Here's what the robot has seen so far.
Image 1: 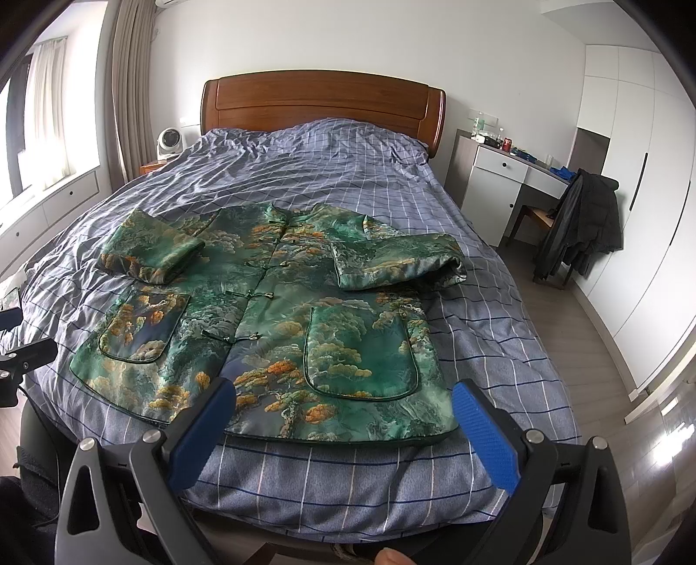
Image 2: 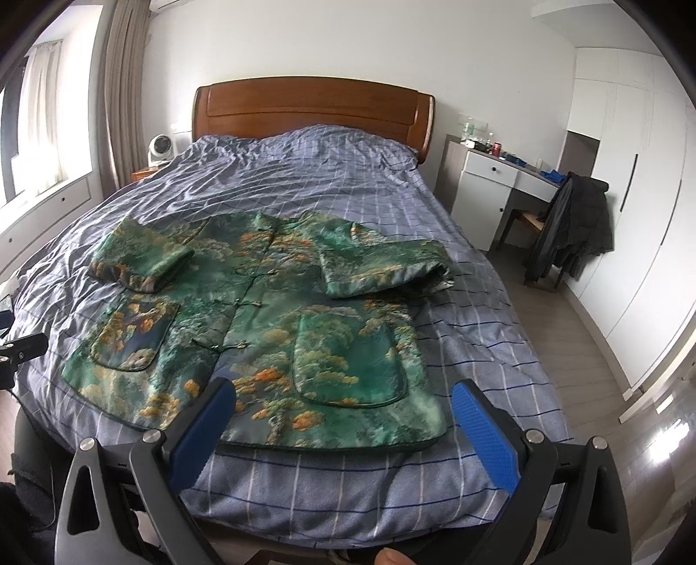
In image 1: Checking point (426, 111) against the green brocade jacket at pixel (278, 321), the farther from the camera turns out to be point (426, 111).
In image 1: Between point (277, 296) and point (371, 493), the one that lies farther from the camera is point (277, 296).
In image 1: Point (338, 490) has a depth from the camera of 228 mm.
